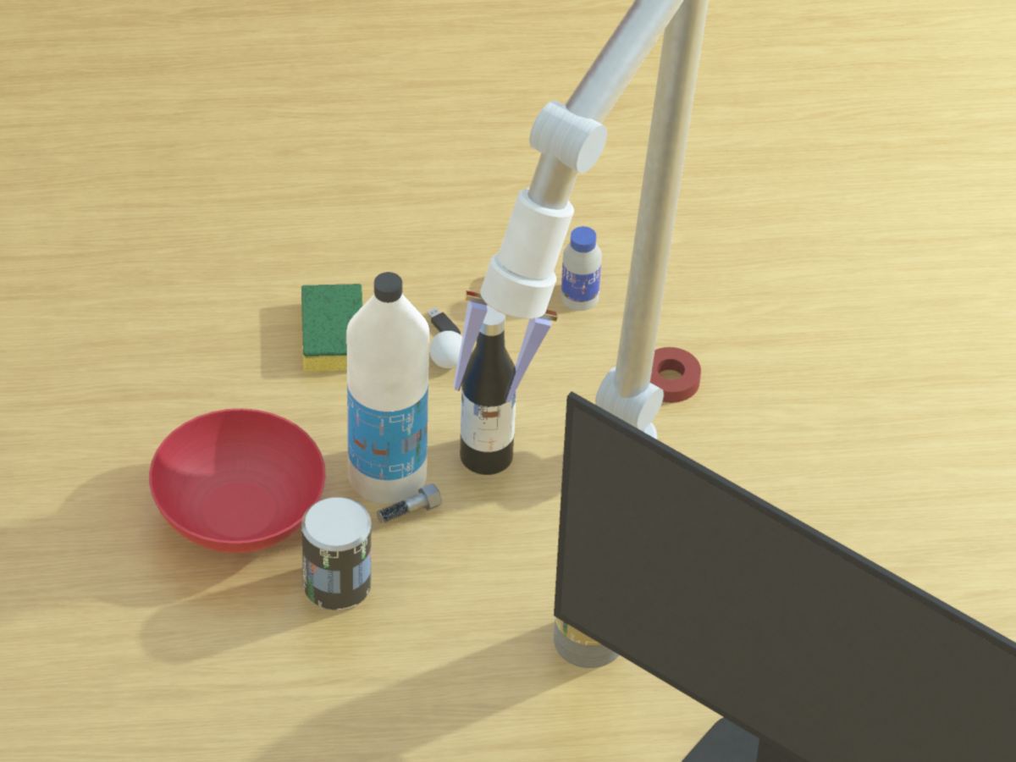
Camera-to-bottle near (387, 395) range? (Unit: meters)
approx. 3.84 meters
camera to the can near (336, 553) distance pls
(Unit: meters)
approx. 3.79 meters
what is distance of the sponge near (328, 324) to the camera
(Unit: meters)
approx. 4.11 meters
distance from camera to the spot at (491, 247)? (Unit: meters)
approx. 4.24 meters
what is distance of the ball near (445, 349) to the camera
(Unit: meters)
approx. 4.08 meters
